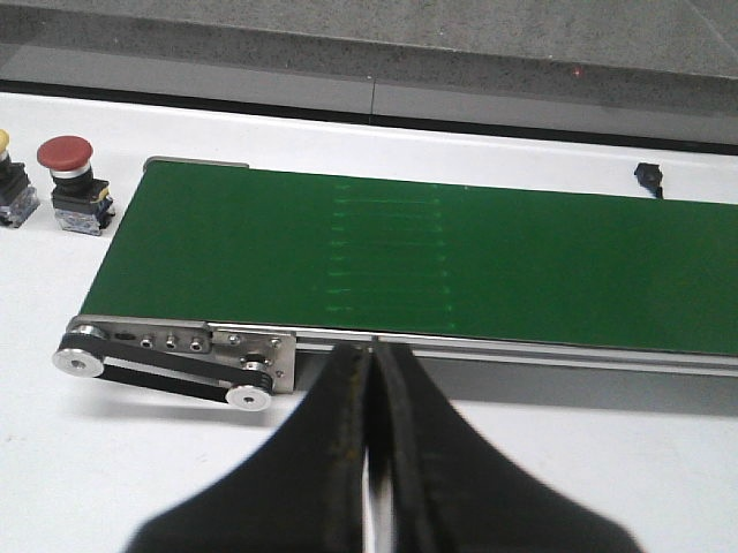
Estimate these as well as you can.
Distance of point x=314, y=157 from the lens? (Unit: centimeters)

57.2 centimeters

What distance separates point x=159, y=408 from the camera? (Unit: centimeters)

37.3 centimeters

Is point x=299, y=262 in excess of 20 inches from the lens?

nope

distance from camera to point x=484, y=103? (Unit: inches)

23.8 inches

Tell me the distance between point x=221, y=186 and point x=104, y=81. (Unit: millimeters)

277 millimeters

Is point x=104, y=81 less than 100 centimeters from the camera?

yep

